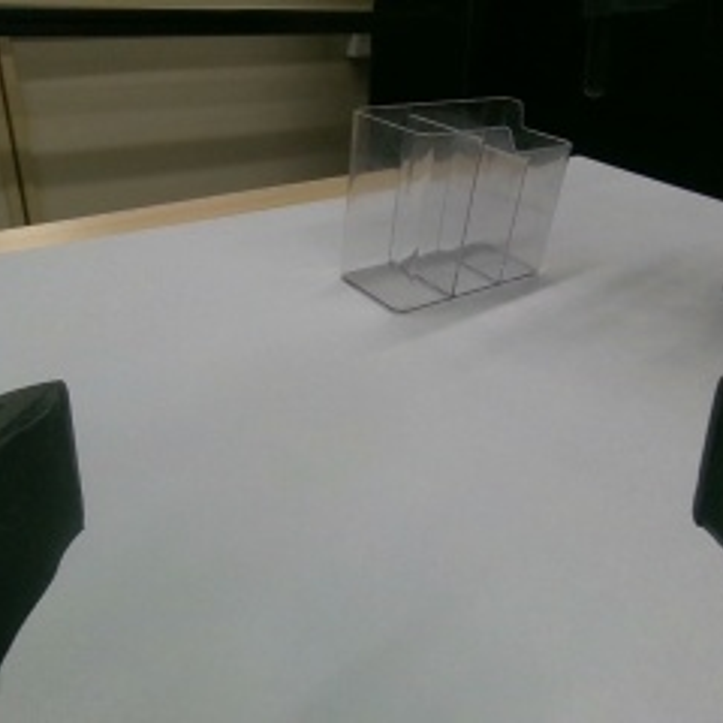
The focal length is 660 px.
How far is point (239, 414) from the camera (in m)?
0.284
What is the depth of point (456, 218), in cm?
35.8
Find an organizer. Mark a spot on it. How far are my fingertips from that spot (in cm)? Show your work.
Where the fingertips would meet: pixel (379, 405), depth ≈ 11.4 cm
Organizer: pixel (456, 206), depth ≈ 35.2 cm
Forward = object depth − fingertip depth = 35.2 − 11.4 = 23.8 cm
Right of the fingertips ≈ 6.2 cm
Down from the fingertips ≈ -9.1 cm
Distance = √(forward² + right² + down²) = √(23.8² + 6.2² + (-9.1)²) = 26.2 cm
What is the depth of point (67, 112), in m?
1.400
